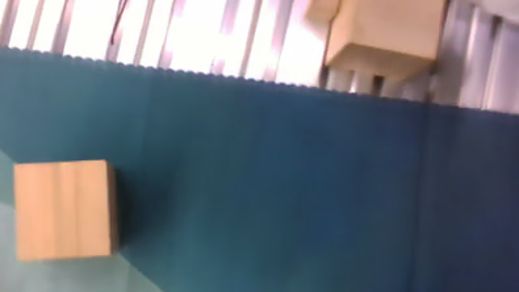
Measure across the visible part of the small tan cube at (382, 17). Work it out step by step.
Real size ≈ 6.8 cm
Edge pixels: (339, 9), (439, 29)
Apparent size = sqrt((439 - 339)^2 + (29 - 9)^2) = 102 px
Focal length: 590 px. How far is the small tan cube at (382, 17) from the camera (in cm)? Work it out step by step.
Depth = focal length * real size / apparent size = 590 * 6.8 / 102 = 39.3 cm
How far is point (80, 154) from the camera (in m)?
0.435
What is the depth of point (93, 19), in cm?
44.6
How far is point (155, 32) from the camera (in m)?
0.447
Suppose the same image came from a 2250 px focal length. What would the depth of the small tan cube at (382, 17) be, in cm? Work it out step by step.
Depth = focal length * real size / apparent size = 2250 * 6.8 / 102 = 150.0 cm
